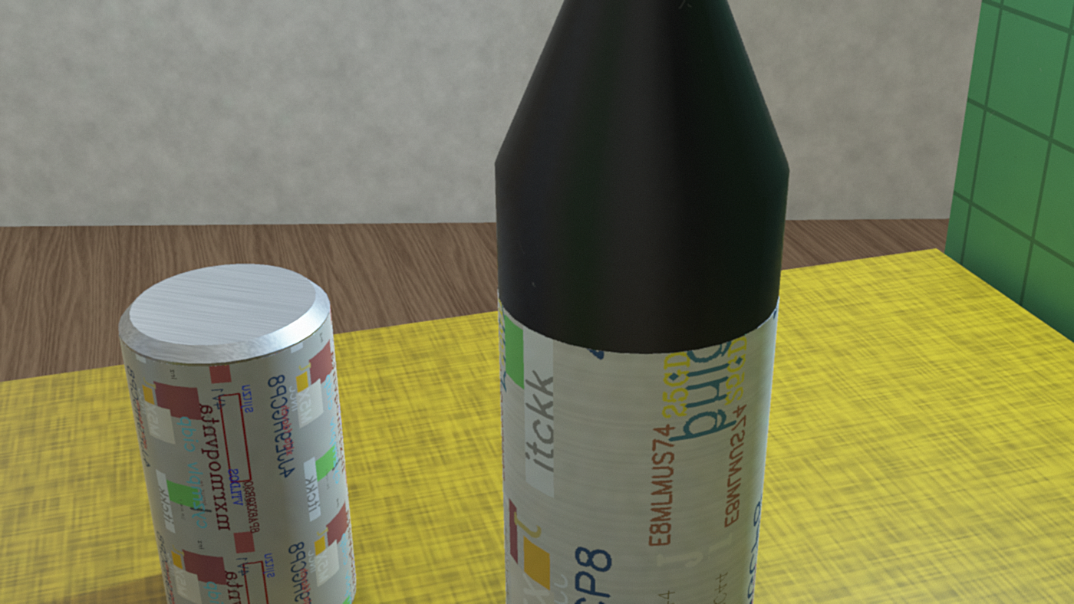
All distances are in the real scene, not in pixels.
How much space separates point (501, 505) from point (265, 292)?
151 millimetres

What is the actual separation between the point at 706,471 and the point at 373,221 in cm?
250.6

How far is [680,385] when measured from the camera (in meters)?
0.31

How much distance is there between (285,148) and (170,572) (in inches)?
93.39

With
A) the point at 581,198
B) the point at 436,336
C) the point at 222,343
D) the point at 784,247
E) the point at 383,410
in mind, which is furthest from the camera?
the point at 784,247

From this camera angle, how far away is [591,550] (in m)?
0.34

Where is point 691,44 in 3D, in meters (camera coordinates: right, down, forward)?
(0.036, -0.060, 0.289)

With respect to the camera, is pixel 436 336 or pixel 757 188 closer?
pixel 757 188

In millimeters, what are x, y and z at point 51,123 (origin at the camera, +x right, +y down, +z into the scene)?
(-1049, -385, 2687)

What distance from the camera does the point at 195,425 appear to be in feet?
1.24

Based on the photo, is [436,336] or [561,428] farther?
[436,336]

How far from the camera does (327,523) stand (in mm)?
416

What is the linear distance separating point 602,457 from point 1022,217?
435 mm

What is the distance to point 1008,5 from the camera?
65.7 cm

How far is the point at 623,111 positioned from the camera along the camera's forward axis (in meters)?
0.29

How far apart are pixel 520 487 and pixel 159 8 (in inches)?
96.57

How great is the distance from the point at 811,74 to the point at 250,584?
239.7cm

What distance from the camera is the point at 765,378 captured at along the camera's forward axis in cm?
33.1

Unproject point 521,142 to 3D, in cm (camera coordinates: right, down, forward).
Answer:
(-0.4, -3.9, 30.7)

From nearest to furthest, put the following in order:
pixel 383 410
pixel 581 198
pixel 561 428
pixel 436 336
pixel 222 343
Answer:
pixel 581 198
pixel 561 428
pixel 222 343
pixel 383 410
pixel 436 336

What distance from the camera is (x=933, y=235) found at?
8.842 ft

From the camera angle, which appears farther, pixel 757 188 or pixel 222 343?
pixel 222 343

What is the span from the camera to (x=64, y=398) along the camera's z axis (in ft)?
1.91
